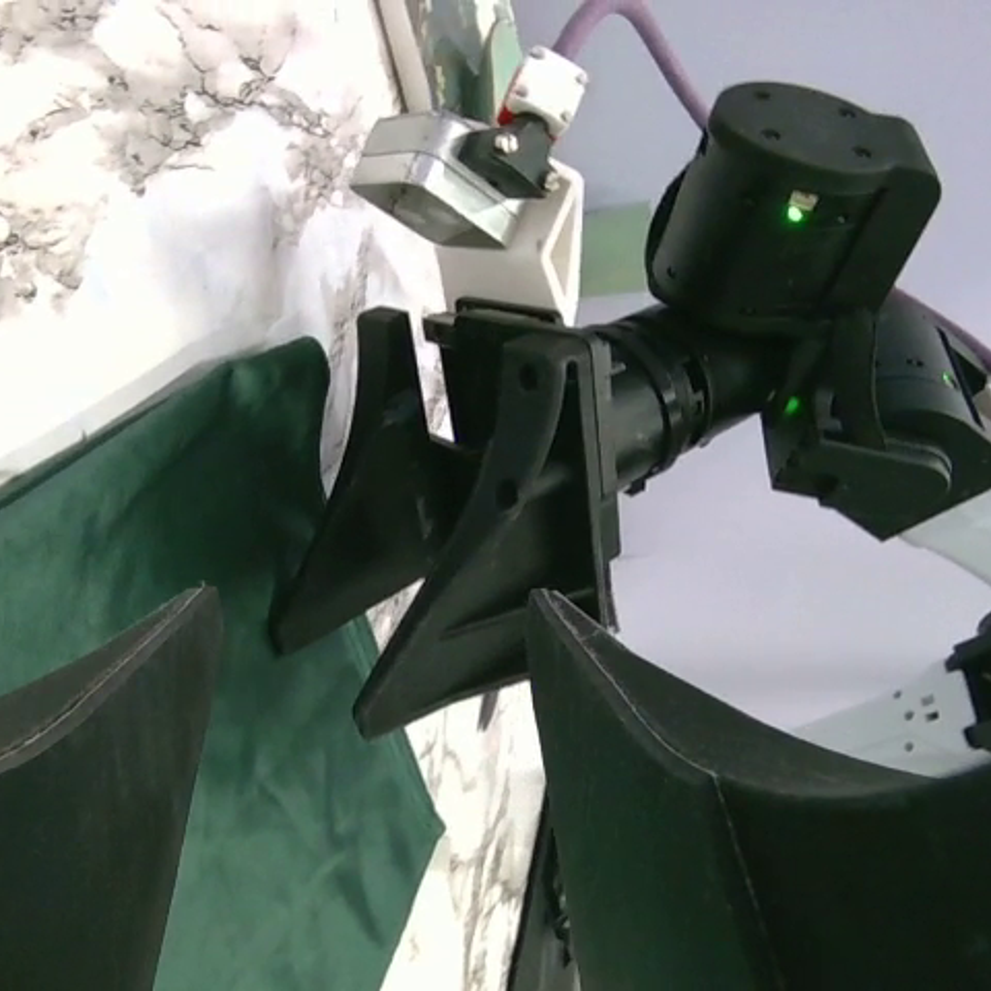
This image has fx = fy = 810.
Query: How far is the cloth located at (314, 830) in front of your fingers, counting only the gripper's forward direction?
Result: 16 millimeters
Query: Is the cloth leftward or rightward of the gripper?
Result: left
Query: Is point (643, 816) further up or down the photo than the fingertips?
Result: down
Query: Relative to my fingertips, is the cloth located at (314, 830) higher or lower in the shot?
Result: lower
